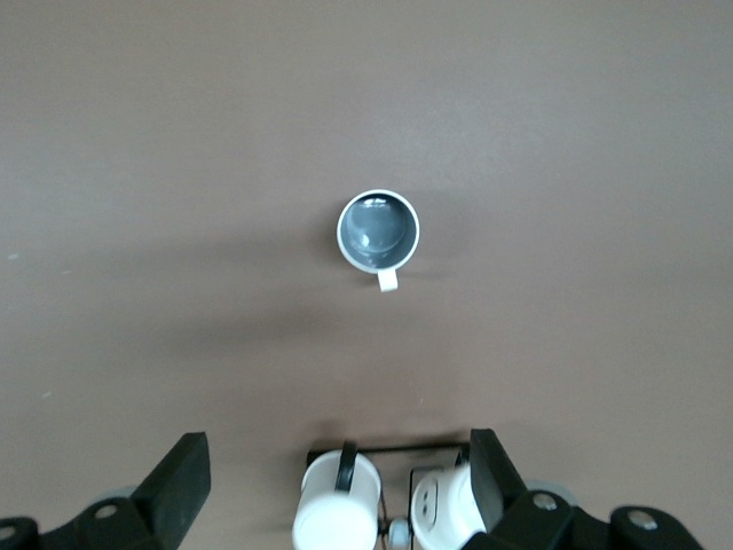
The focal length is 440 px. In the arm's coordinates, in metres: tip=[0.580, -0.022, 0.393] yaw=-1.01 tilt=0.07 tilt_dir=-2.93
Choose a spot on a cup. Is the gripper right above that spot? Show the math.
Cup: at (341, 484)
Going straight down, the gripper lands at: (364, 268)
Offset right in the picture ≈ -0.023 m
Offset up in the picture ≈ -0.208 m
Picture right, in the arm's axes = (cos(yaw), sin(yaw)) = (cos(-1.01), sin(-1.01)) = (0.532, -0.847)
Picture up, in the arm's axes = (-sin(yaw), cos(yaw)) = (0.847, 0.532)
Move = offset right × picture right + offset up × picture up = -0.023 × (0.532, -0.847) + (-0.208) × (0.847, 0.532) = (-0.188, -0.091) m
New position = tip + move = (0.580, -0.022) + (-0.188, -0.091) = (0.392, -0.113) m
Length of the move = √((-0.188)² + (-0.091)²) = 0.209 m
Lined up (within 0.02 m)? 0.209 ≥ 0.02, so no
